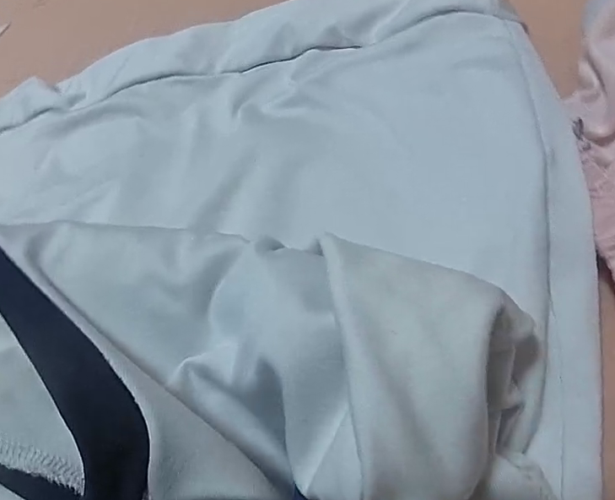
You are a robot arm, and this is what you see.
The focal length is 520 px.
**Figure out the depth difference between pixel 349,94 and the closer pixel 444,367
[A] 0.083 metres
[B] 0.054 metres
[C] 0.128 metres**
A

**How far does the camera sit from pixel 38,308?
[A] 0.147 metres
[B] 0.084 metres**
A

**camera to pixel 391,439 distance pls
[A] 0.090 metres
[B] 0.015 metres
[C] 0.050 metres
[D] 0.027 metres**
A

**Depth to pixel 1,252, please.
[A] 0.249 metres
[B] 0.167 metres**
B

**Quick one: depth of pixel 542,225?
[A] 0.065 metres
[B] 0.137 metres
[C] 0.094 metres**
B

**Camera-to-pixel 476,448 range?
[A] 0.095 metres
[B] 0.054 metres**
A

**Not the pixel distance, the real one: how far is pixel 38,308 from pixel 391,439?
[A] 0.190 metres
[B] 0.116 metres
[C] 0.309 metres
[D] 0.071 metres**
B

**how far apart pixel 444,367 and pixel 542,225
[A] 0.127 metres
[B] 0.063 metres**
B

